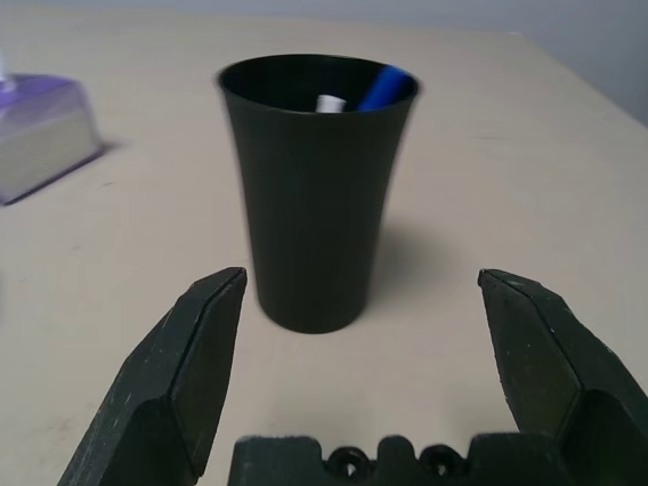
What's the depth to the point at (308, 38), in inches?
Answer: Depth: 33.3 in.
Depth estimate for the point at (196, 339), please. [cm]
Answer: Maybe 9.1 cm.
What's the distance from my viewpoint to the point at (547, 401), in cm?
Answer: About 8.8 cm.
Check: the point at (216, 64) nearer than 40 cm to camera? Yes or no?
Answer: no
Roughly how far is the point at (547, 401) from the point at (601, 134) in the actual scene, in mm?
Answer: I'd say 498 mm.
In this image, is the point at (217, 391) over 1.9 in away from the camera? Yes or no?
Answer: yes
